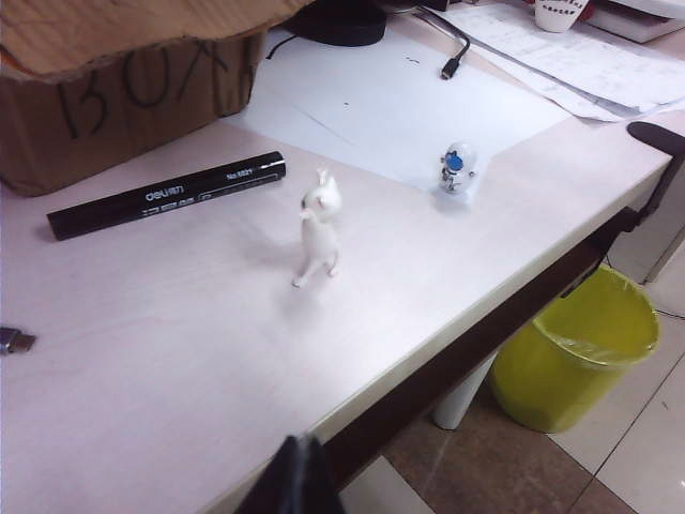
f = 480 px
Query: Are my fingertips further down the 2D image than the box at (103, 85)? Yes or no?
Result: Yes.
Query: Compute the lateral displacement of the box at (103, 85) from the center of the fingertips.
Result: Left: 13.5 cm.
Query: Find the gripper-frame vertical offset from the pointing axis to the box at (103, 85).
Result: Up: 3.0 cm.
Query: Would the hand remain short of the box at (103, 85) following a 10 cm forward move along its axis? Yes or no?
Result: Yes.
